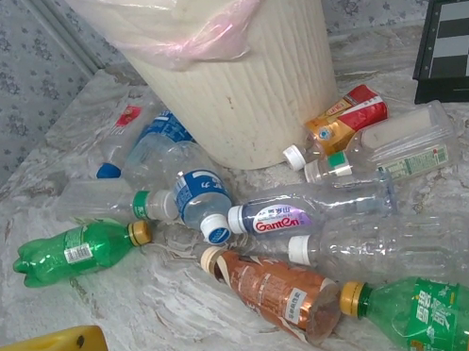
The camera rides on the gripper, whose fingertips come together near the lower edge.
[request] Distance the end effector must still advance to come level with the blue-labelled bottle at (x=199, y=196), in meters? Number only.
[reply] 0.316
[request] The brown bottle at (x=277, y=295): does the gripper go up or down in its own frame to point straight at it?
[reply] down
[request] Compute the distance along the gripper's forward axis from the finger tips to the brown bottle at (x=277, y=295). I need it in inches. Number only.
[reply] 7.2
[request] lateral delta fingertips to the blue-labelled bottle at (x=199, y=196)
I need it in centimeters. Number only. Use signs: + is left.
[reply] 9.7
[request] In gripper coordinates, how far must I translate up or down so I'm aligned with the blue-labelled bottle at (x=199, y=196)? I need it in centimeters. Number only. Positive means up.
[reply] -10.4
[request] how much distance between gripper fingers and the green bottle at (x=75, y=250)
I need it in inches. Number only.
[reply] 17.3
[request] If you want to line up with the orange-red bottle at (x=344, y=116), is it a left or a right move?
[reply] right
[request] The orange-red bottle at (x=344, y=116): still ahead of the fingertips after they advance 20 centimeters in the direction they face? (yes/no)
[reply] Yes
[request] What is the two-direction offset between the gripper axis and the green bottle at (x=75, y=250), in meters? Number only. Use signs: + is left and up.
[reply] [0.256, -0.174]
